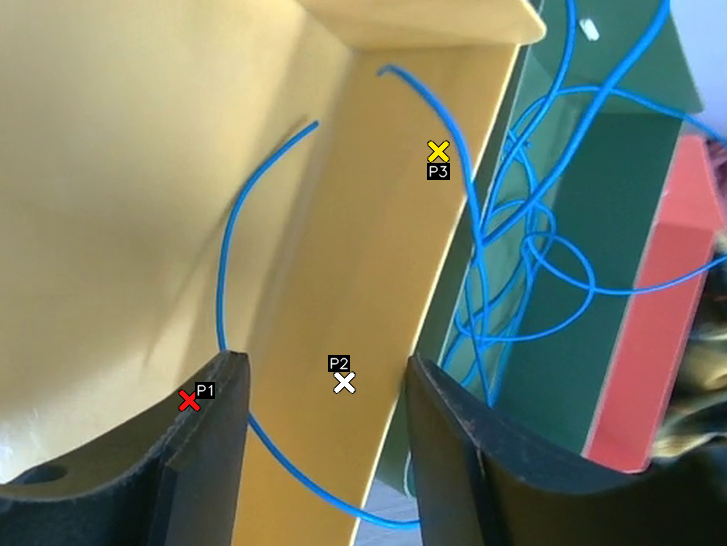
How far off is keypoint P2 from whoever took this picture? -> 6.4 in
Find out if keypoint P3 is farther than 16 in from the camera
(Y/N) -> N
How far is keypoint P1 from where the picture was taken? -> 4.1 in
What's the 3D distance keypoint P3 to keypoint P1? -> 3.9 in
